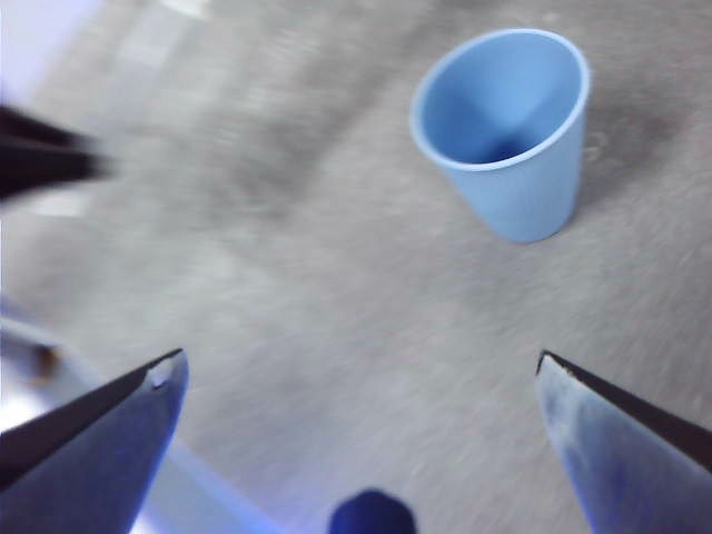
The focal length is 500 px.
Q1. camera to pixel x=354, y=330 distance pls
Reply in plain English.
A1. Maybe 0.341 m.

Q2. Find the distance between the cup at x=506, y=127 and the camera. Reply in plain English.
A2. The depth is 0.294 m.

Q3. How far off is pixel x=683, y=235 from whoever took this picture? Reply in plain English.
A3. 0.280 m.

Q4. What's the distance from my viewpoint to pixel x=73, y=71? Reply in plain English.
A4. It's about 0.659 m away.

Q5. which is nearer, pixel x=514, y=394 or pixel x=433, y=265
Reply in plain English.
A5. Pixel x=514, y=394 sits closer.

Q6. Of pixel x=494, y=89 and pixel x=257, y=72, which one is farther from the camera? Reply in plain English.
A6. Pixel x=257, y=72, I'd say.

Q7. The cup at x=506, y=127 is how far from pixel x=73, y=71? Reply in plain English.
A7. Estimated: 0.614 m.

